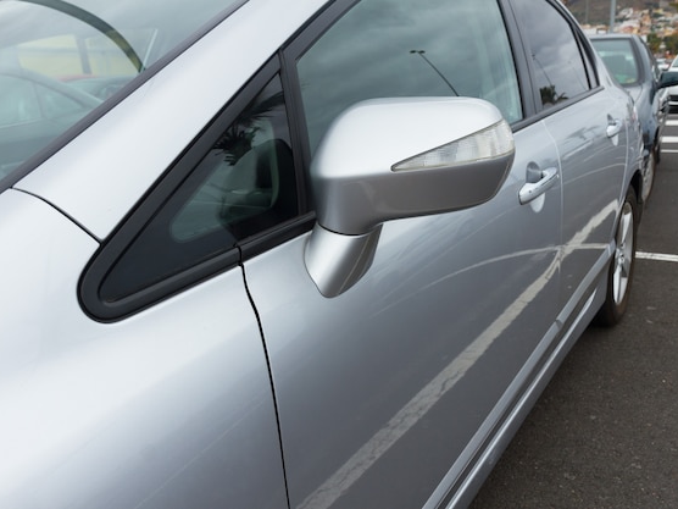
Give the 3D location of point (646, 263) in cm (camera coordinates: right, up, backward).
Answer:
(209, -6, -432)

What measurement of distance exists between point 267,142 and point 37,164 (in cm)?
35

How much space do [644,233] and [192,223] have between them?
483cm

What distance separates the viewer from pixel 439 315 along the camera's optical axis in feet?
4.39

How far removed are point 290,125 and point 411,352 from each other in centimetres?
49

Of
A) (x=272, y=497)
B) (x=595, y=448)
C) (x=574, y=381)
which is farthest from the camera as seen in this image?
(x=574, y=381)

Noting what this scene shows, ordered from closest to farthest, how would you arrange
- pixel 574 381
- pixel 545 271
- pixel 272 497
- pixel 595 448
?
1. pixel 272 497
2. pixel 545 271
3. pixel 595 448
4. pixel 574 381

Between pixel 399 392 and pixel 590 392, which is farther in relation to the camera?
pixel 590 392

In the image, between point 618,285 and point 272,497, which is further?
point 618,285

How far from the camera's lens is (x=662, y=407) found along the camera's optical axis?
2591mm

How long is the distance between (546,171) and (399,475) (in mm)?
1076

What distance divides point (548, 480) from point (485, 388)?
2.73 feet

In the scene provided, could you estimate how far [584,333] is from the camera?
129 inches

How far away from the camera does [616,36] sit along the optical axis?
6.60 metres

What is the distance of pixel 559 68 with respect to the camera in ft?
8.19

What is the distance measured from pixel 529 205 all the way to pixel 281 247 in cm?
96

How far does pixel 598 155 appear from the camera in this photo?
2439 millimetres

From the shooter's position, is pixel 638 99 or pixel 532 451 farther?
pixel 638 99

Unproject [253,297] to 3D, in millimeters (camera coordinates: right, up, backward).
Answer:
(-128, -64, -960)

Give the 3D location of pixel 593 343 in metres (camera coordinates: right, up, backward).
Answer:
(1.27, -0.44, -3.18)

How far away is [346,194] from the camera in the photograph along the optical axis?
96cm

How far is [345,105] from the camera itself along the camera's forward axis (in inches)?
52.3

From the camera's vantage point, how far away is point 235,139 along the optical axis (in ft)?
3.37
